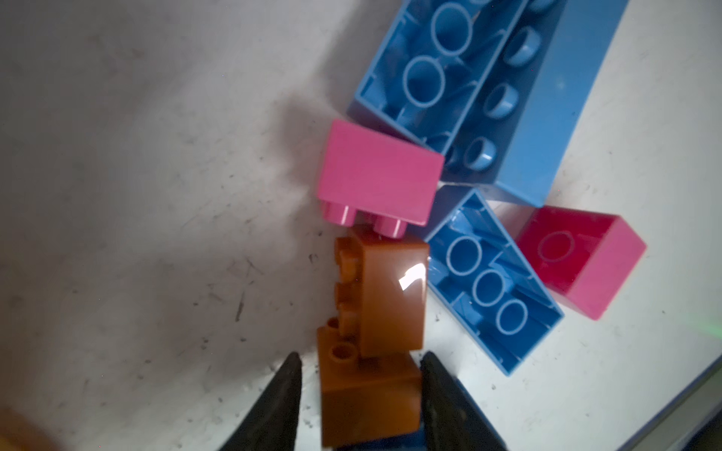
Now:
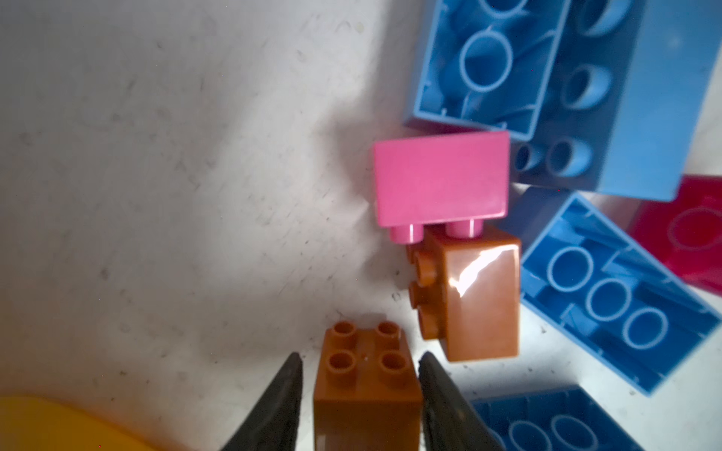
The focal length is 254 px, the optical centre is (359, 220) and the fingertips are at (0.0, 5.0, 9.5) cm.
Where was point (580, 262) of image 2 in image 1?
[472, 250]
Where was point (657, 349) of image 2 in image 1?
[518, 335]
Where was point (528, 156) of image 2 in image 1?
[451, 155]
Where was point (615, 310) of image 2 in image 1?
[493, 298]
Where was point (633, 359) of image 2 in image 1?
[500, 344]
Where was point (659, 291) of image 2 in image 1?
[524, 290]
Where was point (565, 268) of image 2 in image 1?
[460, 256]
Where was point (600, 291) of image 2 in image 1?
[483, 280]
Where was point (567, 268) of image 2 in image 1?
[461, 256]
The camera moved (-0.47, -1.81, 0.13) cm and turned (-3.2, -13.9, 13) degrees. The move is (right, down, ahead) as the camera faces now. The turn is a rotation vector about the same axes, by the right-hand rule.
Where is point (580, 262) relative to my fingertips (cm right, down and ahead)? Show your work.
In image 1: (472, 250)
Lens distortion: small
With the camera's turn undone = (472, 250) rotated by (3.2, 13.9, -13) degrees = (559, 201)
Shift in y = 201 − 262 = -61 px
Pixels from centre = 201 − 220 = -19 px
Depth = (focal length × move down − pixels from centre × move ahead) / shift = (254 × (-1.81) − (-19) × 0.13) / (-61) = (-459.74 − (-2.47)) / (-61) = -457.27 / (-61) = 7.5 cm
Right of the camera = (x − centre x) × depth / focal length = (580 − 359) × 7.5 / 254 = 6.5 cm
Down from the camera = (y − centre y) × depth / focal length = (262 − 220) × 7.5 / 254 = 1.2 cm
From the fingertips = (right, down, depth) − fingertips = (6.5, 1.2, 7.5) − (0.0, 5.0, 9.5) = (6.5, -3.8, -2.0) cm
Between the fingers? no
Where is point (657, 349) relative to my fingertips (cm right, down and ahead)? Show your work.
In image 1: (518, 335)
Lens distortion: small
With the camera's turn undone = (518, 335) rotated by (3.2, 13.9, -13) degrees = (643, 288)
Shift in y = 288 − 349 = -61 px
Pixels from centre = 288 − 220 = 68 px
Depth = (focal length × move down − pixels from centre × move ahead) / shift = (254 × (-1.81) − 68 × 0.13) / (-61) = (-459.74 − 8.84) / (-61) = -468.58 / (-61) = 7.7 cm
Right of the camera ≈ 9.1 cm
Down from the camera ≈ 3.7 cm
From the fingertips = (right, down, depth) − fingertips = (9.1, 3.7, 7.7) − (0.0, 5.0, 9.5) = (9.1, -1.3, -1.8) cm
Between the fingers? no
